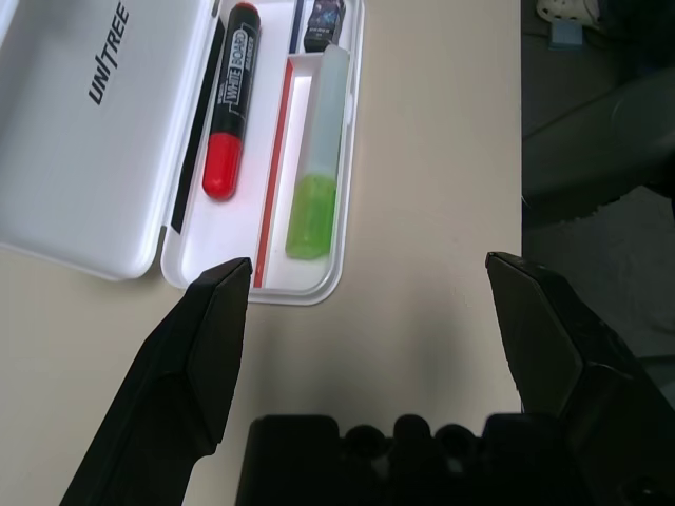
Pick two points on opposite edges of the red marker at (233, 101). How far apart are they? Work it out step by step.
Actual size: about 1.7 cm
Edge pixels: (216, 98), (248, 104)
Size in the image = sqrt((248 - 216)^2 + (104 - 98)^2) = 33 px
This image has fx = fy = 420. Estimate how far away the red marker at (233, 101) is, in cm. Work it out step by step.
Depth = focal length * actual size / size in the image = 420 * 1.7 / 33 = 21.6 cm
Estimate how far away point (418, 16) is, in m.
0.243
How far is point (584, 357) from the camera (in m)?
0.075
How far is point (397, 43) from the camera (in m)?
0.239
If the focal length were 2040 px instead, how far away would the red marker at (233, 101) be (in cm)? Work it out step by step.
Depth = focal length * actual size / size in the image = 2040 * 1.7 / 33 = 105.1 cm
